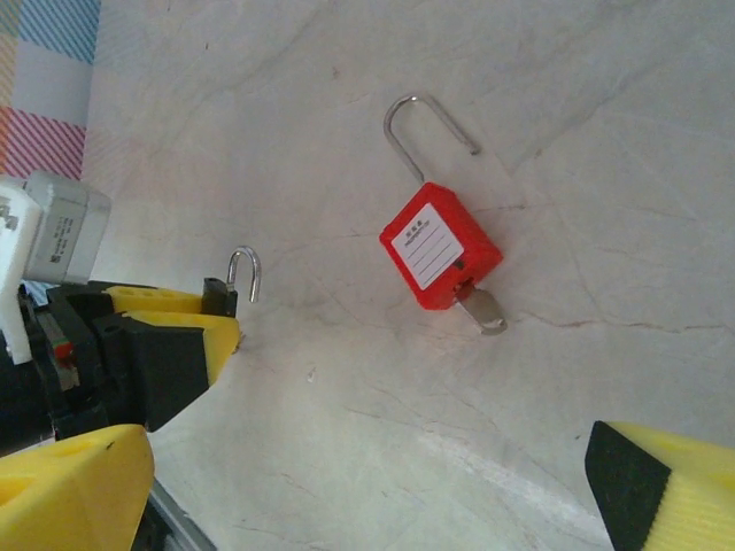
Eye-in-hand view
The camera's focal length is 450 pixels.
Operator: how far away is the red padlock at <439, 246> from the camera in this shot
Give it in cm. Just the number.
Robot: 19.7
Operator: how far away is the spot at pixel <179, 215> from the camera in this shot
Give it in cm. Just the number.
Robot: 40.8
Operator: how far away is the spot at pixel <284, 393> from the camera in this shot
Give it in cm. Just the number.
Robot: 29.6
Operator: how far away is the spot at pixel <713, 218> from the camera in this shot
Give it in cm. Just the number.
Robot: 14.9
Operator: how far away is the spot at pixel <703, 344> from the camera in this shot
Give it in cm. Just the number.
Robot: 15.0
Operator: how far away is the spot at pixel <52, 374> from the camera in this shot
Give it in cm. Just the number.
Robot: 18.2
